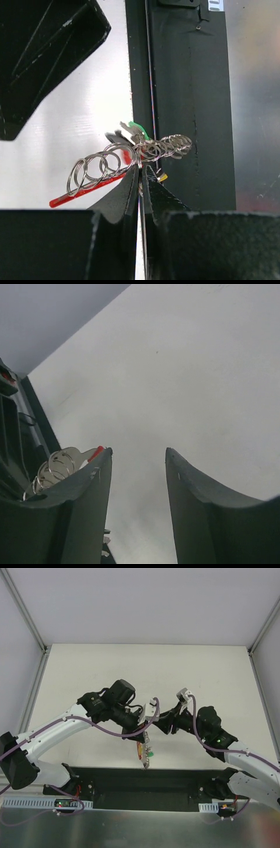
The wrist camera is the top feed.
what depth is the spot at (248, 18) at -> 15.1 in
How far is it from the spot at (242, 185) over to the spot at (248, 18)? -> 11.1 in
Given 31 in, is the spot at (122, 24) nearer the camera than that? -> yep
Tell me how far into the scene the spot at (100, 21) sits, measured from the camera. -> 4.4 in
